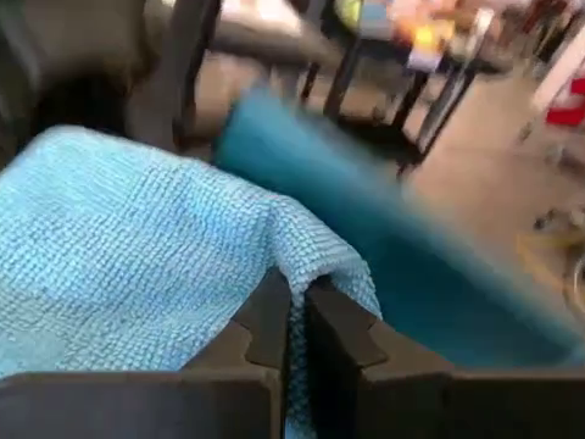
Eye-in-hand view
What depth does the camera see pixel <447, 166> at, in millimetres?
roughly 3031 millimetres
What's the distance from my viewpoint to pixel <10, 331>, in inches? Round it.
roughly 4 inches
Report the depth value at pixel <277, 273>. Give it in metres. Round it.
roughly 0.10 metres
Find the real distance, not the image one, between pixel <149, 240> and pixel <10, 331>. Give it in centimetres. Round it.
roughly 4 centimetres
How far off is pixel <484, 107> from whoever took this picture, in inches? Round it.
roughly 174 inches
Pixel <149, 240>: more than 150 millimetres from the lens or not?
no
